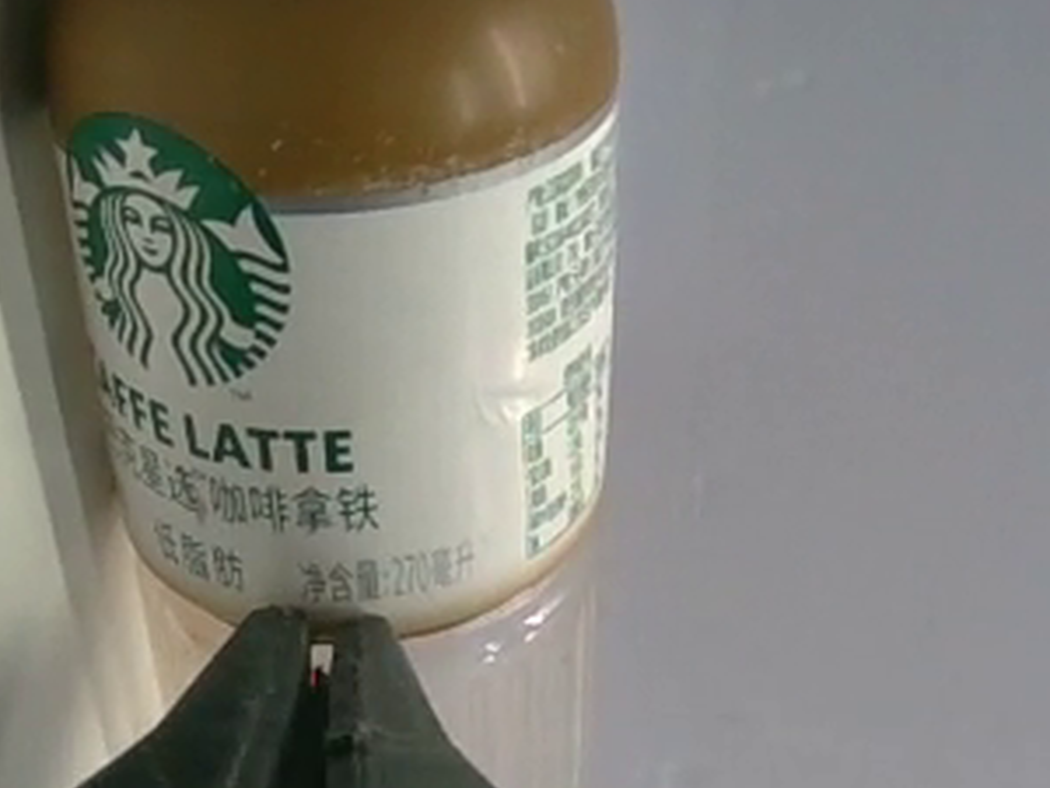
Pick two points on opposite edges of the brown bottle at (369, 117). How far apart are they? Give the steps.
Real span: about 4.8 cm
Edges: (57, 120), (610, 116)
Span in the image = sqrt((610 - 57)^2 + (120 - 116)^2) = 553 px
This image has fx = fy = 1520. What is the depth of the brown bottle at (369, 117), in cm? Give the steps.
Depth = focal length * real span / span in the image = 1520 * 4.8 / 553 = 13.2 cm
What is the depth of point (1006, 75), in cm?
15.4
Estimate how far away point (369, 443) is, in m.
0.137
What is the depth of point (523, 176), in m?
0.129
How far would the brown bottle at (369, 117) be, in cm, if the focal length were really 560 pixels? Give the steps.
Depth = focal length * real span / span in the image = 560 * 4.8 / 553 = 4.9 cm
